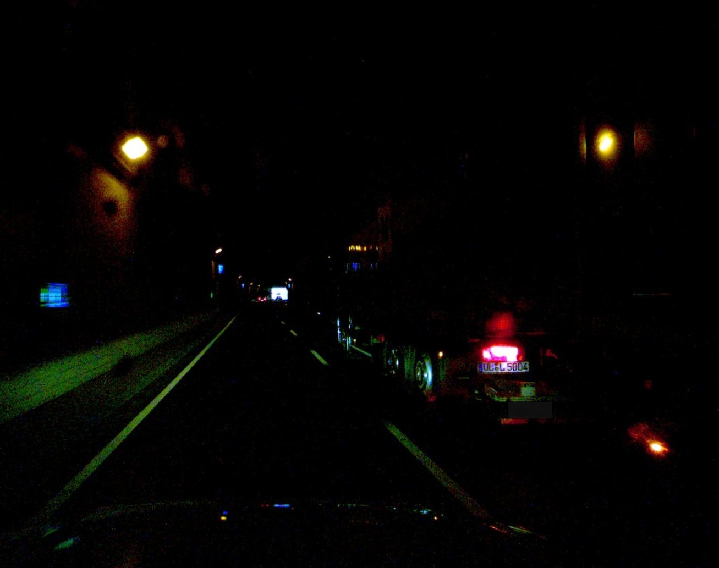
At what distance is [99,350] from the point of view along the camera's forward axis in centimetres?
839

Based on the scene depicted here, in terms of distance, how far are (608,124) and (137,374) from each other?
8051 millimetres

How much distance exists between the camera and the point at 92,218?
8.00 meters

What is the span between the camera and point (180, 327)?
17.8 meters

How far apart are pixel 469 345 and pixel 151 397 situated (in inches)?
188

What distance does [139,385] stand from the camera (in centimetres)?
823

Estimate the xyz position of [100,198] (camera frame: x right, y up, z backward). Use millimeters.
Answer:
(-4367, 1458, -8480)

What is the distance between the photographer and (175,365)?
11.4 meters

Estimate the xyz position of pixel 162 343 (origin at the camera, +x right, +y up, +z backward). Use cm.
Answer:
(-548, -167, -1426)

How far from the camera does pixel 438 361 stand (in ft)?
22.8

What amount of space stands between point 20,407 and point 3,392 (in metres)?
0.48

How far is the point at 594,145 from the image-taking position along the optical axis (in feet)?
12.2

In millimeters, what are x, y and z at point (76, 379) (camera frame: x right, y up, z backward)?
(-4147, -1406, -7272)

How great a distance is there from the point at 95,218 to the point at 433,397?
5969 mm

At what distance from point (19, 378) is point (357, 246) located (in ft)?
23.7

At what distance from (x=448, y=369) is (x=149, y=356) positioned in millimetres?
7549

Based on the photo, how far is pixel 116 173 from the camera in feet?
31.4

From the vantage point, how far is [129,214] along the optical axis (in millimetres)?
10555
